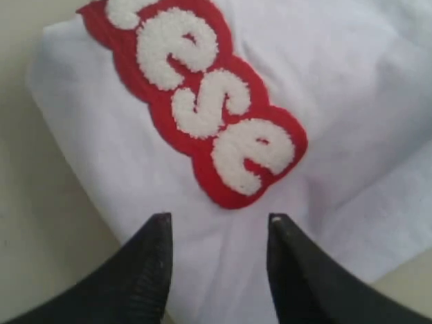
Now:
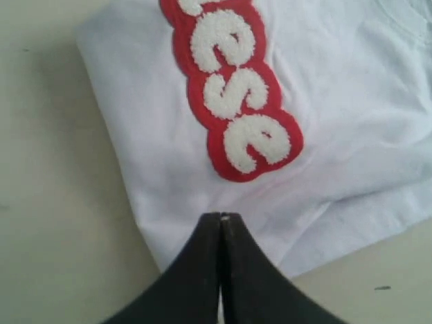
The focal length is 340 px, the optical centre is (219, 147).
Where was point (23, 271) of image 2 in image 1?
out of view
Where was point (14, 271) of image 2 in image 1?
out of view
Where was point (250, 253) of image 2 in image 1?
on the gripper
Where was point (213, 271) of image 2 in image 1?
on the gripper
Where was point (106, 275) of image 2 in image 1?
out of view
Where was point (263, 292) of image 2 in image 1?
on the gripper
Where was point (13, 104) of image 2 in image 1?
out of view
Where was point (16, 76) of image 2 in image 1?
out of view
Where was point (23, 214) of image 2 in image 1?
out of view
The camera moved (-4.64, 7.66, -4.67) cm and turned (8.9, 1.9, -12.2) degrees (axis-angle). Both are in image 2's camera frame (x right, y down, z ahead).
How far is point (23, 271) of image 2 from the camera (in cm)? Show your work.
In image 1: out of view, so can't triangulate
Depth by eye ≈ 22.6 cm
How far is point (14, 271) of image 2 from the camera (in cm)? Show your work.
In image 1: out of view, so can't triangulate
Depth by eye ≈ 22.5 cm
